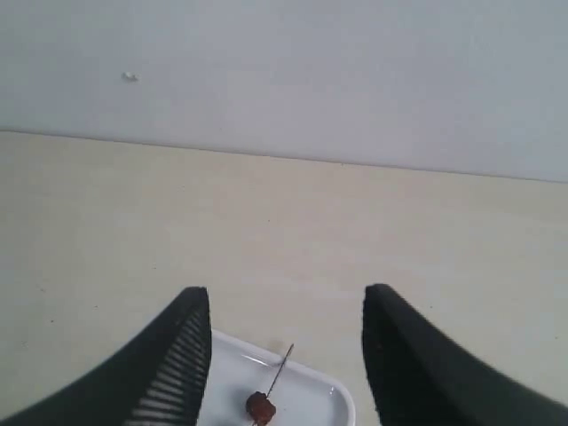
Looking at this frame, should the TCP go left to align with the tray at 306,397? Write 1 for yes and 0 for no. 0
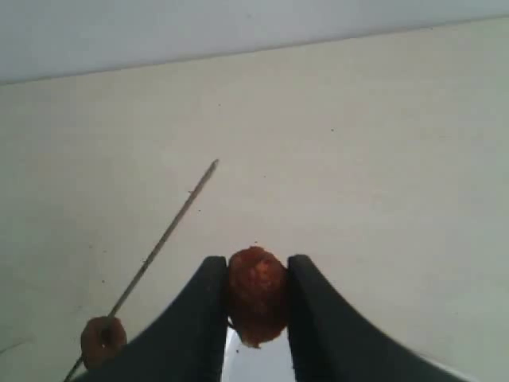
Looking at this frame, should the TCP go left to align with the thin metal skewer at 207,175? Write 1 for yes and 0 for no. 1
